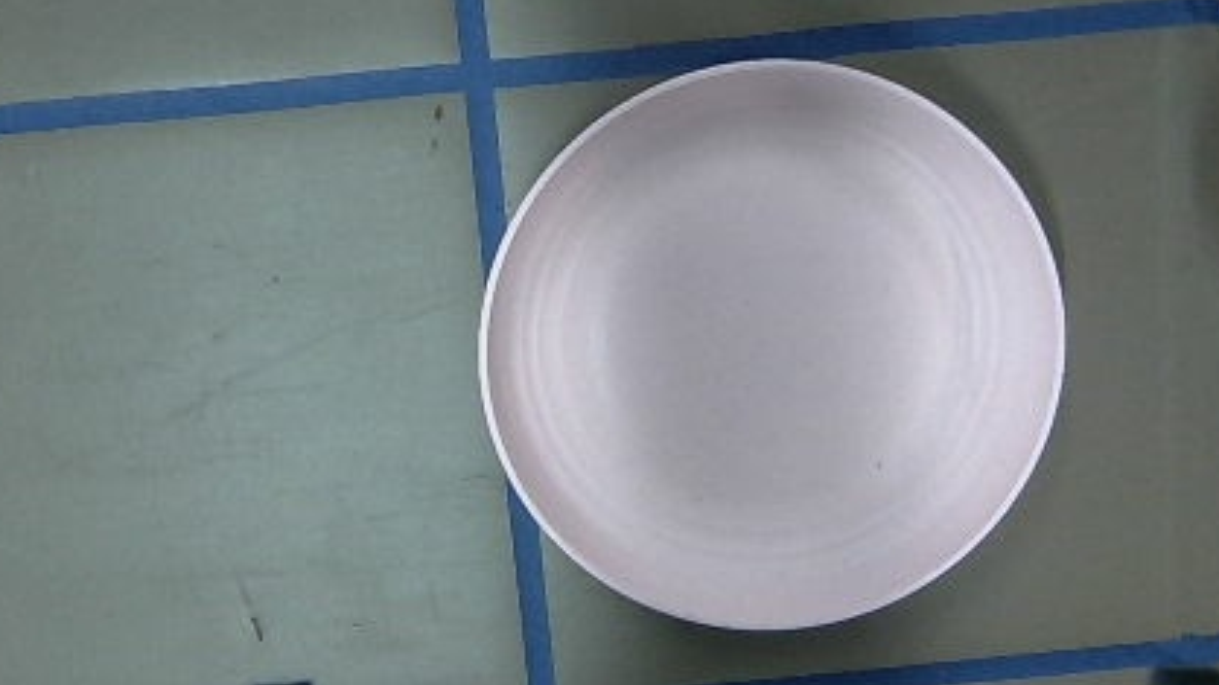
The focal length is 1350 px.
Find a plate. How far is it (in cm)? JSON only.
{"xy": [774, 310], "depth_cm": 48.1}
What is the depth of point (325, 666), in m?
0.505
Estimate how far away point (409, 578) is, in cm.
49.9
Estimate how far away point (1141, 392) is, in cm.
49.2
